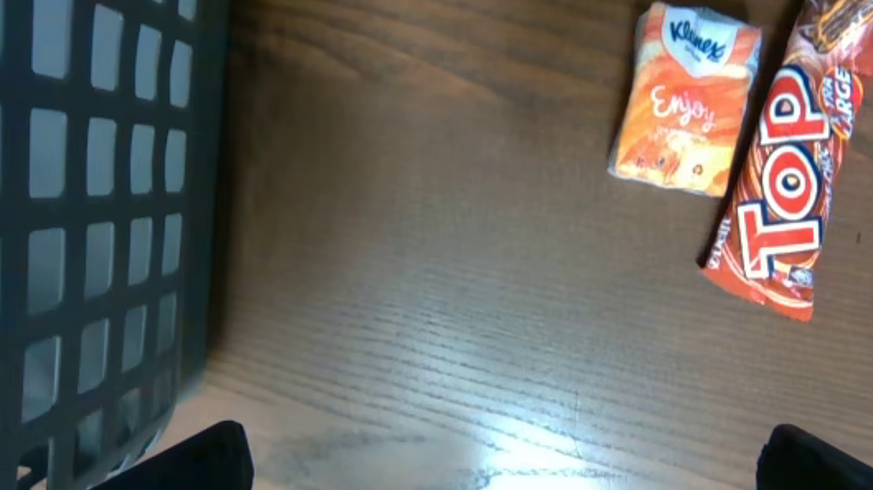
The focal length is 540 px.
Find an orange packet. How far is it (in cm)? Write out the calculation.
Pixel: (697, 47)
Edge pixels: (668, 186), (705, 9)
Apparent size = √((705 − 668)² + (186 − 9)²) = 181 px
True size ≈ 7.6 cm
Distance from the camera = focal length × true size / apparent size = 540 × 7.6 / 181 = 22.7 cm
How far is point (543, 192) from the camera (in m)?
0.269
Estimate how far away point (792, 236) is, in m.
0.234
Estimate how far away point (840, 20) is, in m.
0.226
